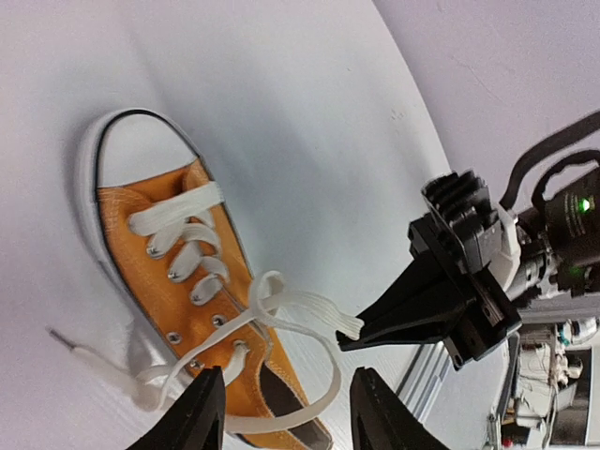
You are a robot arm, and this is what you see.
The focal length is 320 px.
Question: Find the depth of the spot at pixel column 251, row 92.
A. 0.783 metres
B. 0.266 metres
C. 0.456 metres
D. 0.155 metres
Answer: B. 0.266 metres

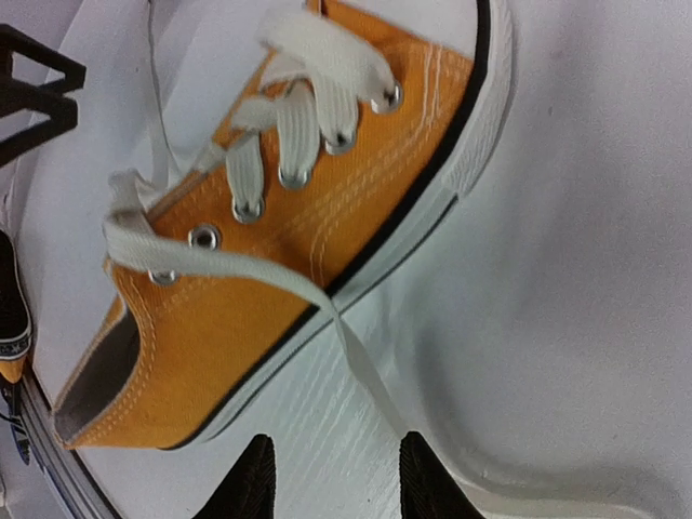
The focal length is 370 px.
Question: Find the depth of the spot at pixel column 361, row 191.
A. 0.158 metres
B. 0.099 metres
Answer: B. 0.099 metres

